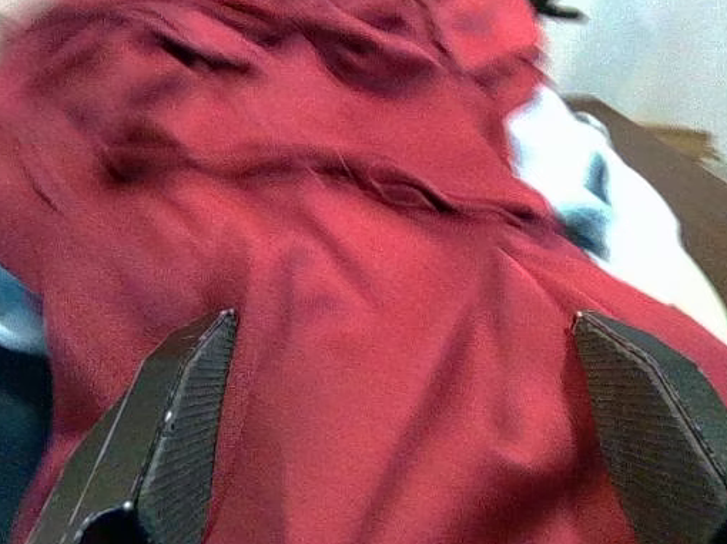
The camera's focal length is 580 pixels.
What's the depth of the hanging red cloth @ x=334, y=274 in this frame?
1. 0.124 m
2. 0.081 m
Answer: 1
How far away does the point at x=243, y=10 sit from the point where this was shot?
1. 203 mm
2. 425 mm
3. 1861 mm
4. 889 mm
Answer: 1
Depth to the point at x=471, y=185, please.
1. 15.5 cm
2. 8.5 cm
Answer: 1
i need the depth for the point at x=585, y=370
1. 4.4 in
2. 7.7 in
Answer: 1
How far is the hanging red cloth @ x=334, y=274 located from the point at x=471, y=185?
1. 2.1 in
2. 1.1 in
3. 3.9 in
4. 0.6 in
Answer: 1
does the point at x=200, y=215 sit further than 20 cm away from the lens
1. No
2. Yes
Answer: 1
